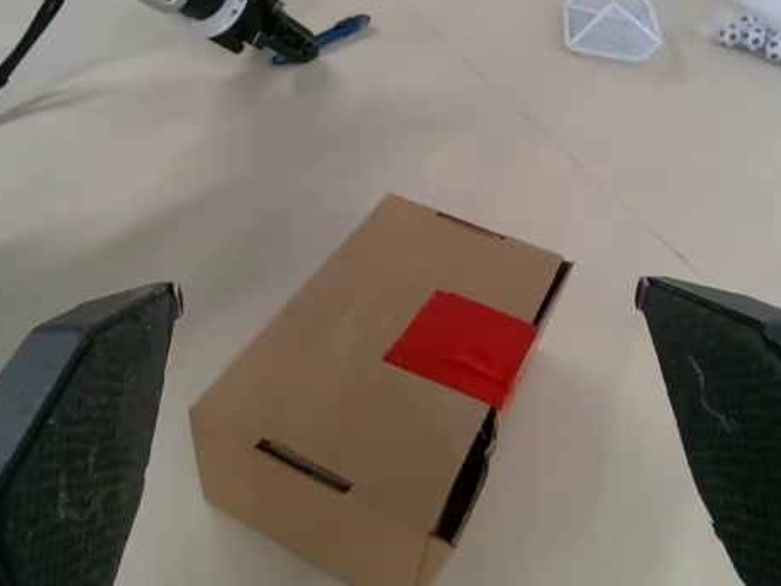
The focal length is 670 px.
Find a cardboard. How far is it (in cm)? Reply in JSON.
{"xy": [351, 458], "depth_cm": 20.6}
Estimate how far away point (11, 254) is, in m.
0.352
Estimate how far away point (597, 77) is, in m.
0.563
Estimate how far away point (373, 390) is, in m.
0.228
